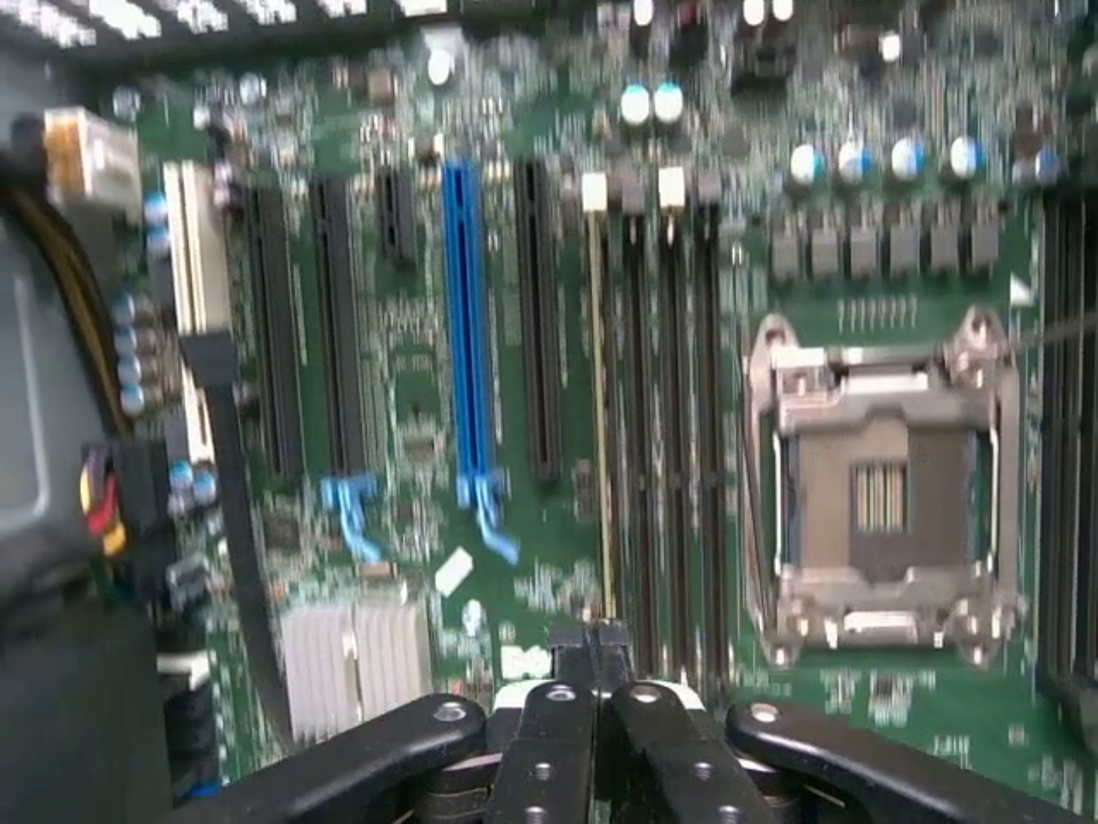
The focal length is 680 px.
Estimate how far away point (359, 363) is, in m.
0.208
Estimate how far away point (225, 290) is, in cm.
20.6
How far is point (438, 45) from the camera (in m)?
0.196
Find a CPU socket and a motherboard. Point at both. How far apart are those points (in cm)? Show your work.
CPU socket: at (882, 455), depth ≈ 19.0 cm
Motherboard: at (627, 308), depth ≈ 19.5 cm
Offset in the image plane ≈ 8.3 cm
Depth offset = 19.5 - 19.0 = 0.5 cm
Straight-line distance = √(offset in the image plane² + depth offset²) = √(8.3² + 0.5²) = 8.3 cm
